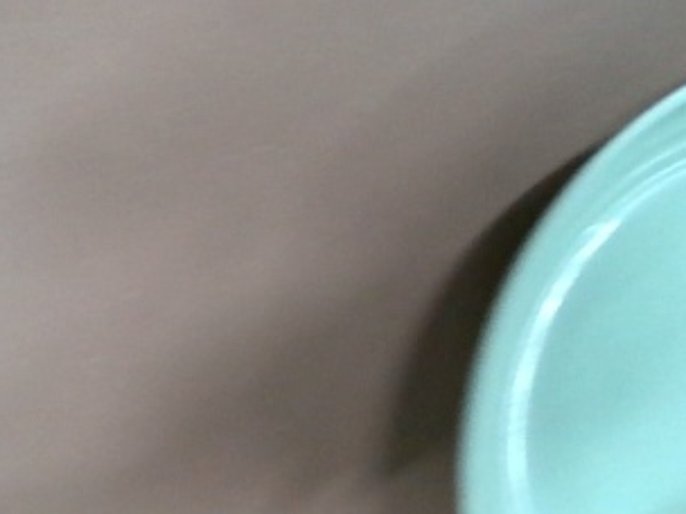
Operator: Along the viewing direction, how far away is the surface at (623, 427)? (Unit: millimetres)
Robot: It's about 241mm away.
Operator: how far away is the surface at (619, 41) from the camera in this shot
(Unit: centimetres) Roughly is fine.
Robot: Somewhere near 24cm.
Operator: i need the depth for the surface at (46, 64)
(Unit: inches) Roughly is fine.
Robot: Around 8in.
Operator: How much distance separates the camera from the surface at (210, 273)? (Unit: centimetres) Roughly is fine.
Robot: Depth: 21cm.
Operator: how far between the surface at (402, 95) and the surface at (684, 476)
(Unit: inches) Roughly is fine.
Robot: My estimate is 5in.
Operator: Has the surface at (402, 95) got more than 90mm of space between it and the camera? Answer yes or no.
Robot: yes
